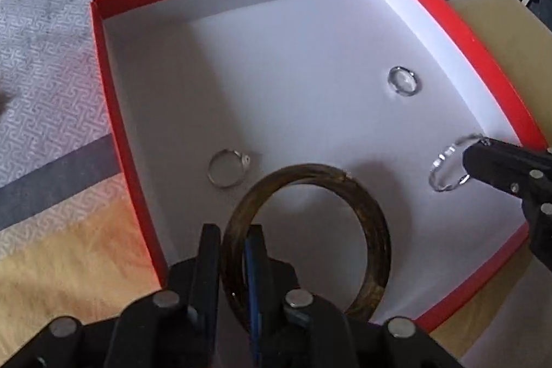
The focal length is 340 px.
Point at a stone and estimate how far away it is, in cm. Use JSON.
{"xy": [229, 167], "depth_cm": 15.8}
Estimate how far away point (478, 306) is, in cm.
12.0
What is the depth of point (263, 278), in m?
0.086
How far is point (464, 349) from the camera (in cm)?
11.0
